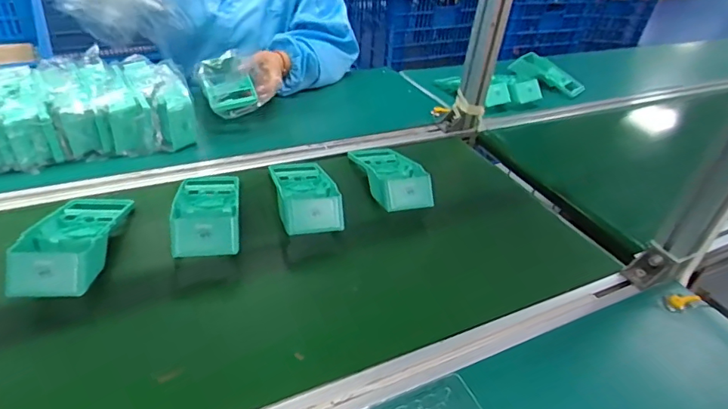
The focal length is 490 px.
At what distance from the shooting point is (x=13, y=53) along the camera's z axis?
1368 millimetres

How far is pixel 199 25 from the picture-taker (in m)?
1.10

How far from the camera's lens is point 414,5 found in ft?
7.27

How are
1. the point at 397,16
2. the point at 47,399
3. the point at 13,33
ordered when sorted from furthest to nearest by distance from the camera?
the point at 397,16
the point at 13,33
the point at 47,399

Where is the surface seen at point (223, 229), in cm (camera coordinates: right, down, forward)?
(-17.1, 3.1, 59.6)

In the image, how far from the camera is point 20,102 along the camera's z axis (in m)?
0.73

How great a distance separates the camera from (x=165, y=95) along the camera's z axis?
773 mm

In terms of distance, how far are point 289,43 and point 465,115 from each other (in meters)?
0.40

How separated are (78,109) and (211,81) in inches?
9.64

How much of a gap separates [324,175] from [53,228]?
0.37m

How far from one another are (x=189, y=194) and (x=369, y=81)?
1.975 feet

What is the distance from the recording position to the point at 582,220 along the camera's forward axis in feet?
2.82

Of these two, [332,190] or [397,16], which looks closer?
[332,190]

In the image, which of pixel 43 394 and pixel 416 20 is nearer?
pixel 43 394

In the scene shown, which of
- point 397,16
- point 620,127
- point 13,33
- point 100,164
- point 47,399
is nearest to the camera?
point 47,399

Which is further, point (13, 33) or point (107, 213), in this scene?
point (13, 33)

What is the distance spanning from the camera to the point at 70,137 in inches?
29.16

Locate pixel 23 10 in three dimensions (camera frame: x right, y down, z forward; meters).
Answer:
(-1.012, -0.576, 1.451)

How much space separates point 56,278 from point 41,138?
0.982 feet

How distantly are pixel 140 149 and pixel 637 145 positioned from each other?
1.32m

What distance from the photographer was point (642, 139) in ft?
4.49

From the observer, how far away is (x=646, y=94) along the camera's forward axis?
1404 mm

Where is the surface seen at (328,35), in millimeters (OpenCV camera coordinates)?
(-81, -385, 1107)
